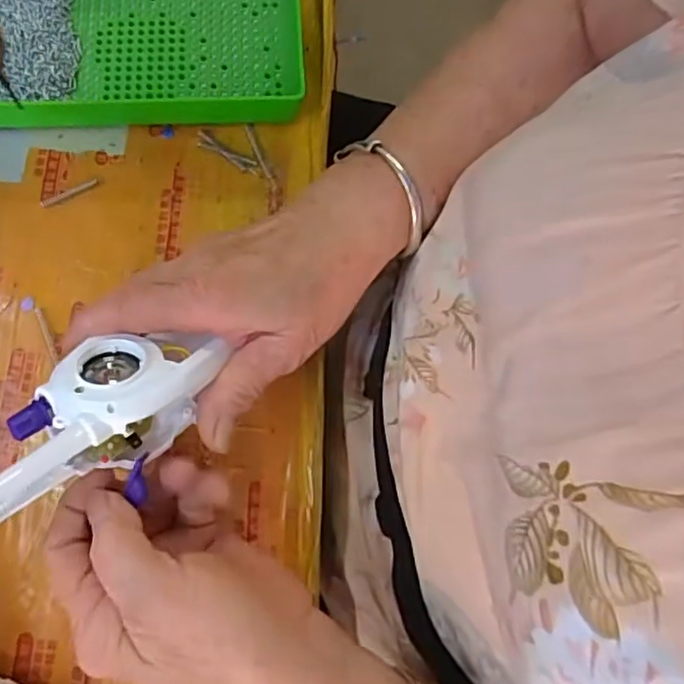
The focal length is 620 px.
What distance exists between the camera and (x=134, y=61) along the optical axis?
0.362 metres

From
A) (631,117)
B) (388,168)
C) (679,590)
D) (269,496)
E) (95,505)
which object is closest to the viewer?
(679,590)

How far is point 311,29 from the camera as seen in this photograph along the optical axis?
0.398 metres

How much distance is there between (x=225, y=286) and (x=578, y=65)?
0.213 metres

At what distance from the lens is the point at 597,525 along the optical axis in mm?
226

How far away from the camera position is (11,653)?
318 millimetres

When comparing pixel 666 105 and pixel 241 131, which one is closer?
pixel 666 105

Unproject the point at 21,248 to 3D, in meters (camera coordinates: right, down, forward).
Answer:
(-0.197, -0.056, 0.344)

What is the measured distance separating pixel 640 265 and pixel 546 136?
0.223 ft

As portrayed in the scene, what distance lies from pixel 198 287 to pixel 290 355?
0.179 feet

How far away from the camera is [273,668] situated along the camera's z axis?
24.4cm

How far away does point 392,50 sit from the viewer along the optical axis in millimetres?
1240

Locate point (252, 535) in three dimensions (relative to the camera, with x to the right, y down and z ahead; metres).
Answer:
(-0.052, 0.098, 0.348)

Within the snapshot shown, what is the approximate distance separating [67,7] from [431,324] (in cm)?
30.9

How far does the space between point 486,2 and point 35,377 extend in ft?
4.318

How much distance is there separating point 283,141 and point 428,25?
3.405ft

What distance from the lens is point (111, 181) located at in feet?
1.179

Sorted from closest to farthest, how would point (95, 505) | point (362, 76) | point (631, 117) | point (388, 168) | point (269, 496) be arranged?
1. point (631, 117)
2. point (95, 505)
3. point (388, 168)
4. point (269, 496)
5. point (362, 76)

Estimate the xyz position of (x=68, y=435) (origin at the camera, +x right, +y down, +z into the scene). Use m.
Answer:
(-0.111, 0.037, 0.241)

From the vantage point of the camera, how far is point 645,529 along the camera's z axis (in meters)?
0.217

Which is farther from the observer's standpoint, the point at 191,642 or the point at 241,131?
the point at 241,131

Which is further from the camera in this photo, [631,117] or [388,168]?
[388,168]

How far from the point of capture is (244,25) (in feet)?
1.248
